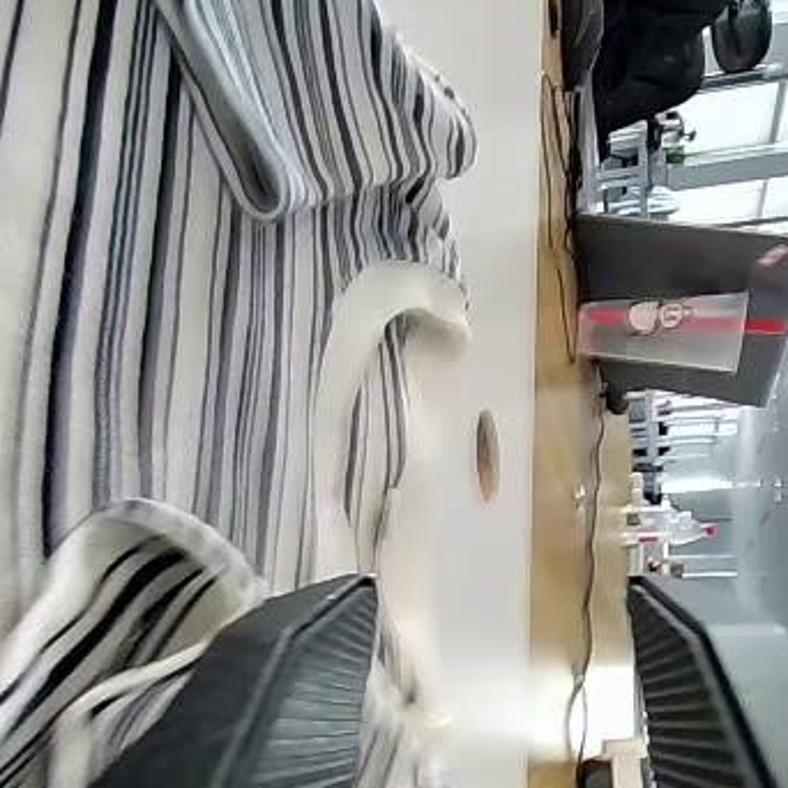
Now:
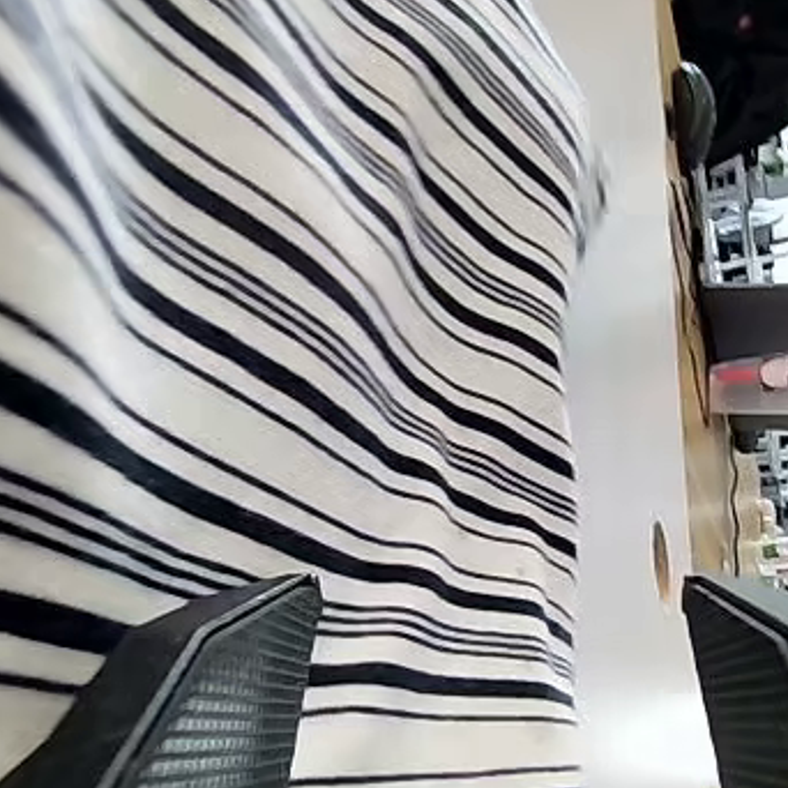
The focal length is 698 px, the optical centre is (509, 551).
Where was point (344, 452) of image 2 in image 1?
moved
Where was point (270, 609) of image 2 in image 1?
on the gripper
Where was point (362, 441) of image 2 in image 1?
moved
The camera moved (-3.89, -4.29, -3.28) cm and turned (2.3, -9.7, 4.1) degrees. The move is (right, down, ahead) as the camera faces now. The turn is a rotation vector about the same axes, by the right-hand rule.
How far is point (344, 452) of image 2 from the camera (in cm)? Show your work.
In image 1: it moved, so can't triangulate
Estimated depth: about 13.0 cm
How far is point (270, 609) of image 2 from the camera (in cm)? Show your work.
In image 1: it moves with the camera, so can't triangulate
Estimated depth: about 8.4 cm
